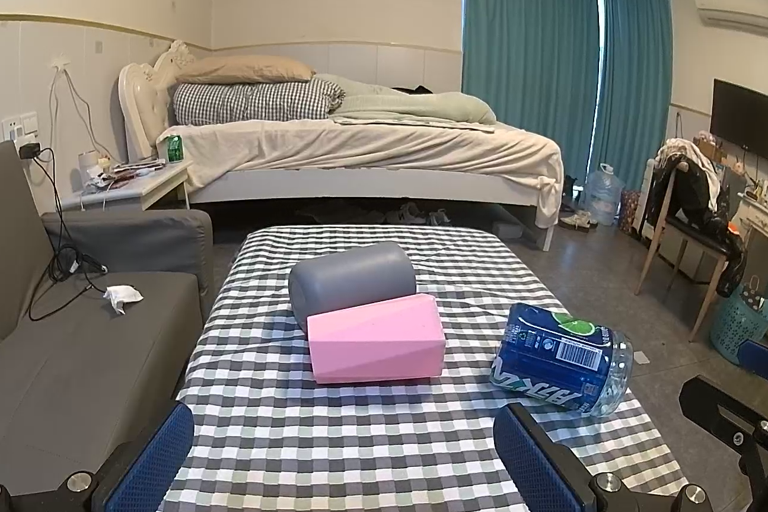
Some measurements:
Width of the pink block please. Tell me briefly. Something like 0.057 m.
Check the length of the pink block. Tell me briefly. Looks like 0.096 m.
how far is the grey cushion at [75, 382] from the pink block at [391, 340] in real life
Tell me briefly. Around 0.596 m.
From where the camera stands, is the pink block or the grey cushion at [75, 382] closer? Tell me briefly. It's the pink block.
